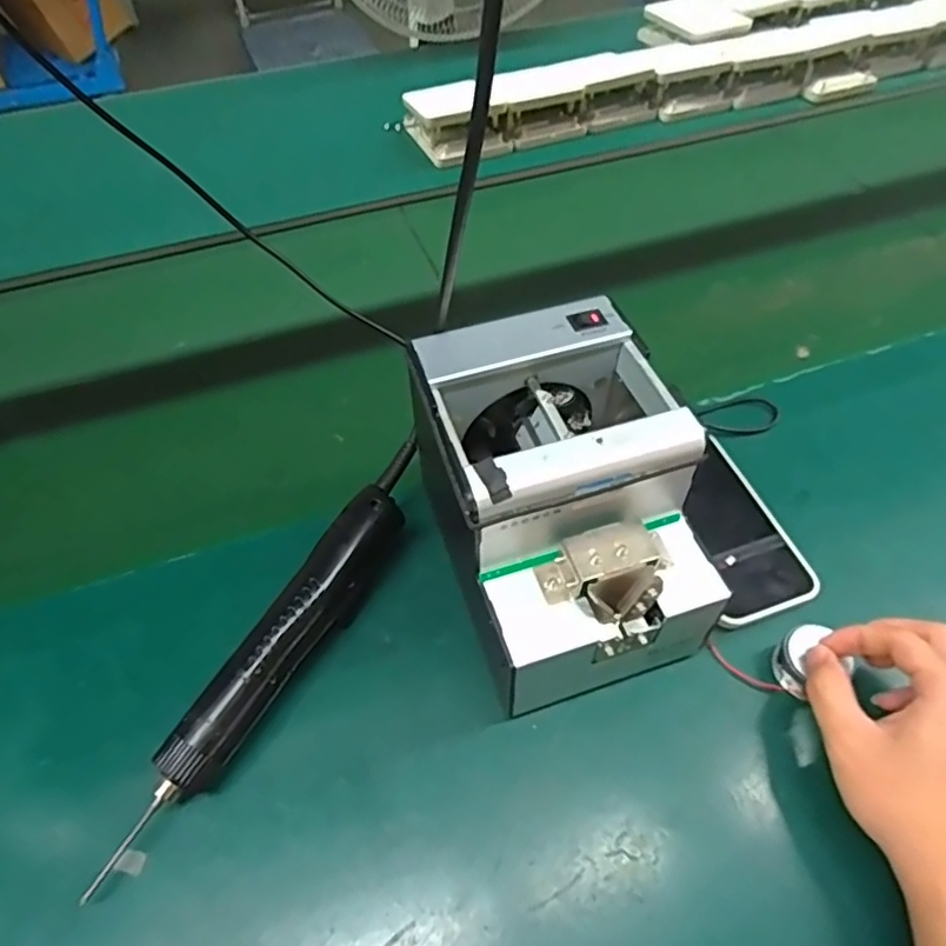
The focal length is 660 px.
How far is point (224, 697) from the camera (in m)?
0.373
